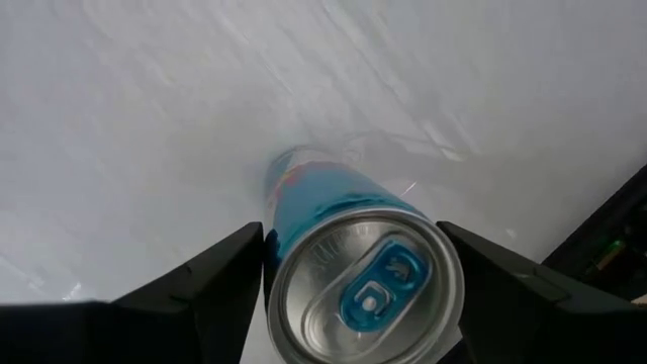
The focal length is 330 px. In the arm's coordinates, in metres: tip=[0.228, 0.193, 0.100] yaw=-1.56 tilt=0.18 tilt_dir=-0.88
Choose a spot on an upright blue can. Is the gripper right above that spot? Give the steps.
Upright blue can: pixel (359, 273)
Going straight down, the gripper lands at: (354, 237)
Error right in the image ≈ -0.005 m
Error up in the image ≈ 0.002 m
Image right, in the arm's axes = (cos(yaw), sin(yaw)) = (cos(-1.56), sin(-1.56)) = (0.011, -1.000)
Image up, in the arm's axes = (-sin(yaw), cos(yaw)) = (1.000, 0.011)
Move = error right · image right + error up · image up = -0.005 · (0.011, -1.000) + 0.002 · (1.000, 0.011) = (0.002, 0.005) m
Target = tip + move = (0.228, 0.193) + (0.002, 0.005) = (0.230, 0.198) m
Length of the move = √(0.002² + 0.005²) = 0.005 m
Lined up (within 0.02 m)? 0.005 < 0.02, so yes
